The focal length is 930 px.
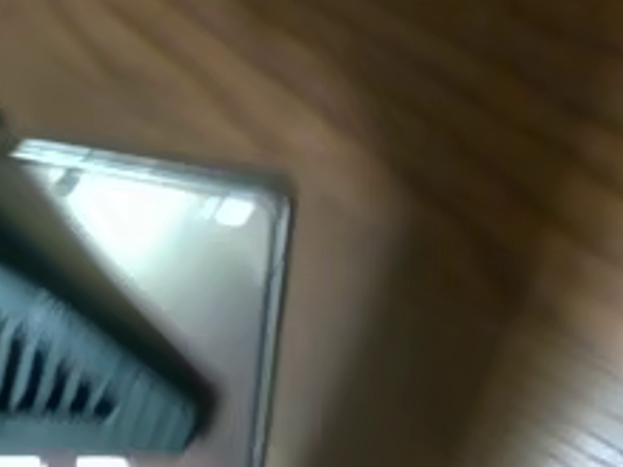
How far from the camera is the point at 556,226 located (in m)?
0.23

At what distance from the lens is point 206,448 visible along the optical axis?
0.17 meters

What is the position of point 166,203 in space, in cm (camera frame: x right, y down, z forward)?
(-2.5, -0.5, 15.5)

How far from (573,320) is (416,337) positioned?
42mm

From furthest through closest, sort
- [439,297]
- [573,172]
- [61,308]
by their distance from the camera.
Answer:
[439,297] > [573,172] > [61,308]

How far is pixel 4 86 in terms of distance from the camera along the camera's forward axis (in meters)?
0.37

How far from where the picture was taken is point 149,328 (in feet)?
0.53

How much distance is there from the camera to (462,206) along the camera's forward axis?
247 mm

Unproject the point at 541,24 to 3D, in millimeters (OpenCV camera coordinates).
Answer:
(53, -49, 236)

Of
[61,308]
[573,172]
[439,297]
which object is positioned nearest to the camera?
[61,308]

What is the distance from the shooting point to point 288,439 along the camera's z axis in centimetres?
28.0

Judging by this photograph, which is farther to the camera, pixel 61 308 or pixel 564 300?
pixel 564 300

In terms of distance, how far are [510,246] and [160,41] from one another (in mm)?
142

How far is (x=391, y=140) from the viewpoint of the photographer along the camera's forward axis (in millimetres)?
260

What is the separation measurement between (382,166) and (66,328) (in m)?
0.13

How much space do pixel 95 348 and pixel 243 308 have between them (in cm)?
2.6

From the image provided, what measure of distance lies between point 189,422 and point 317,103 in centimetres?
13.8

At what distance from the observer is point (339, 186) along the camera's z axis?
0.885ft

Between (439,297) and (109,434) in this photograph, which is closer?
(109,434)

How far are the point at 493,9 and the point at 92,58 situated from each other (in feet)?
0.51

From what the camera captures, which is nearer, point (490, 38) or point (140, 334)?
point (140, 334)

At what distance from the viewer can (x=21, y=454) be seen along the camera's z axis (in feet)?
0.54

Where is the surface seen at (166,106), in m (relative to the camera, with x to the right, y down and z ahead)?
(-0.050, -0.043, 0.313)
